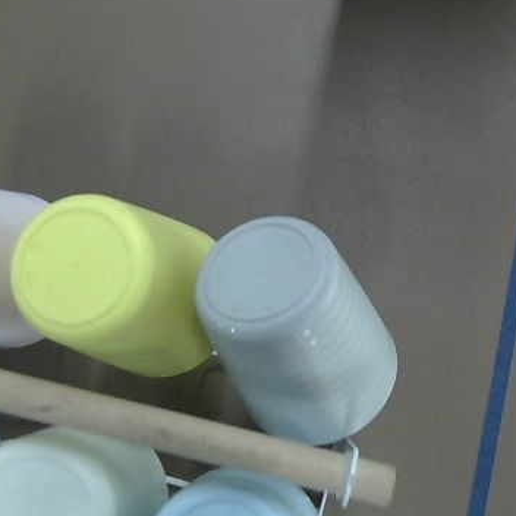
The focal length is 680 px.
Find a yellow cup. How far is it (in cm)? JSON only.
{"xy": [103, 268], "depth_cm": 24.8}
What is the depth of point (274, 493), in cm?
24.7
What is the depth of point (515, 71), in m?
0.436
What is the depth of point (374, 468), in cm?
22.8
